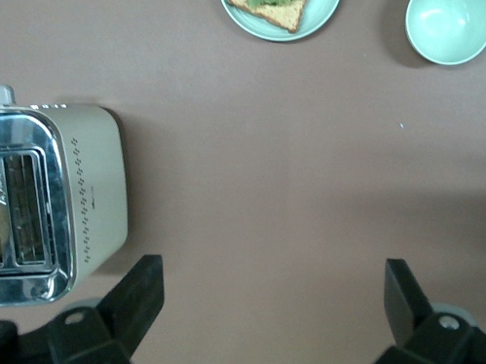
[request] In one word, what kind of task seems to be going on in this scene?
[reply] Cooking
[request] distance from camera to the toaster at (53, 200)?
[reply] 46.1 cm
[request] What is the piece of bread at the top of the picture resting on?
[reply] The bread is on a light turquoise plate.
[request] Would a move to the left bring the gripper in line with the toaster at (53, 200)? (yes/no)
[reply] yes
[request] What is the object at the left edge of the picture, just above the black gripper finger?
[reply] It is a toaster.
